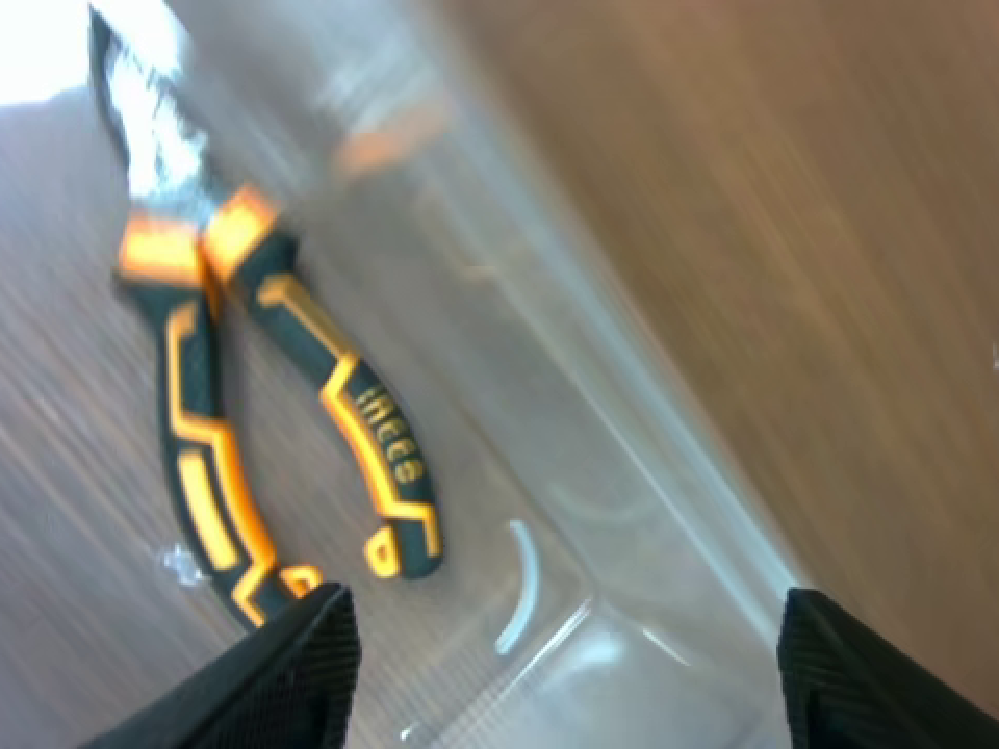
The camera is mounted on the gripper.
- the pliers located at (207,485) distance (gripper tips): 4.0 inches
